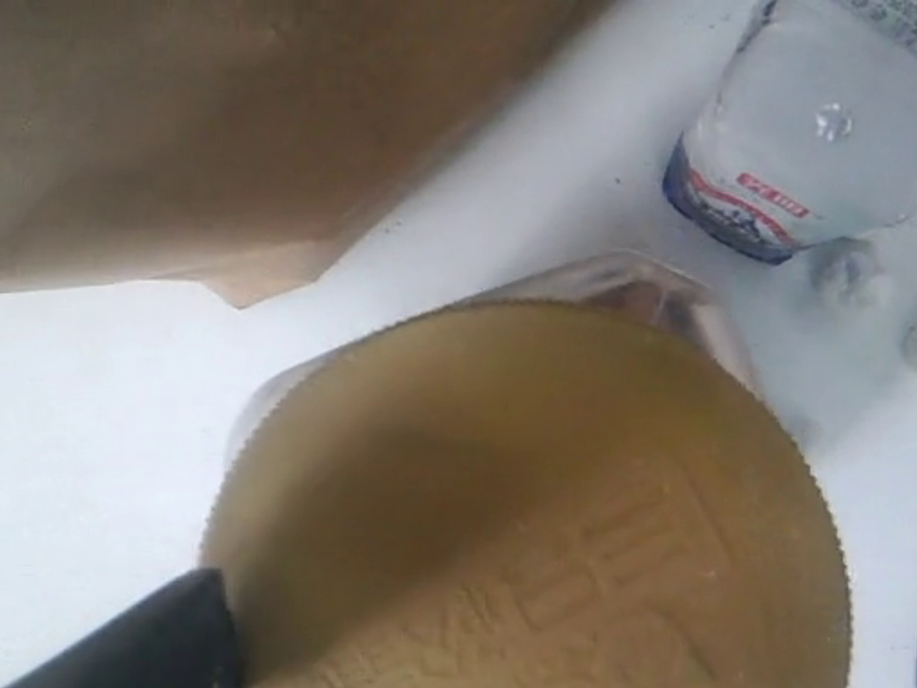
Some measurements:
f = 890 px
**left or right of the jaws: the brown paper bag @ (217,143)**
Left.

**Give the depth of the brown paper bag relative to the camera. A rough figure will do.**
6 inches.

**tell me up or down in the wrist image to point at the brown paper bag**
Up.

